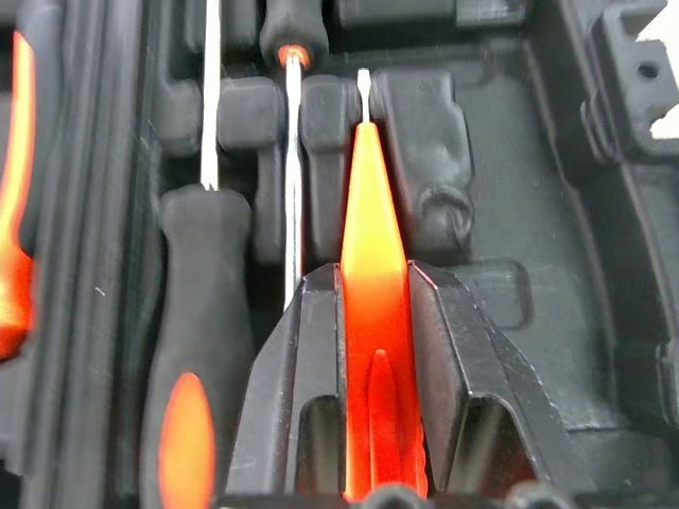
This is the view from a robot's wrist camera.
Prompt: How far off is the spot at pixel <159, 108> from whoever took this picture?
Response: around 116 millimeters

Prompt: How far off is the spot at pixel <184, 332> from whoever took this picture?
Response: around 95 millimeters

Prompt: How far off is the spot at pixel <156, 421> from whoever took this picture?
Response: around 90 millimeters

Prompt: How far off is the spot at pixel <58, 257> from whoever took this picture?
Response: around 100 millimeters

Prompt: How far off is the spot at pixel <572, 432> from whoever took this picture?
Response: around 105 millimeters

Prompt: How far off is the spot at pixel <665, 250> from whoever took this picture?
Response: around 96 millimeters

